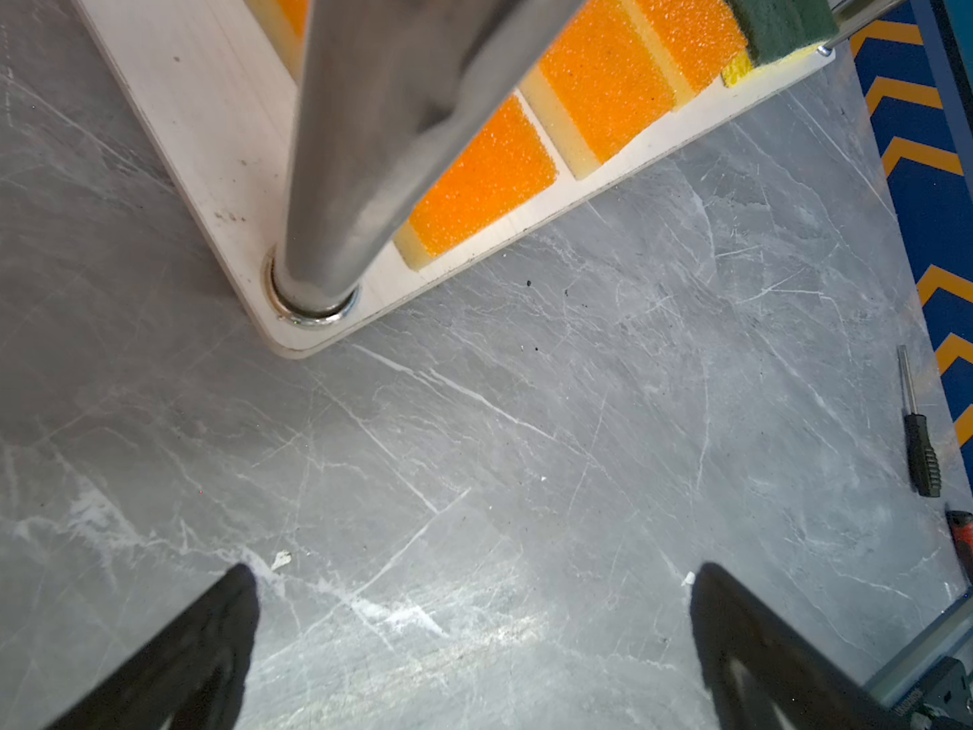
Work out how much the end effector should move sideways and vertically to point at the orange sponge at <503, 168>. Right 1.0 cm; up 6.4 cm.
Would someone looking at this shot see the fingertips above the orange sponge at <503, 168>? No.
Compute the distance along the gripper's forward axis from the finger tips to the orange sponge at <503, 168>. 12.0 cm.
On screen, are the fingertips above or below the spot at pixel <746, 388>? Below.
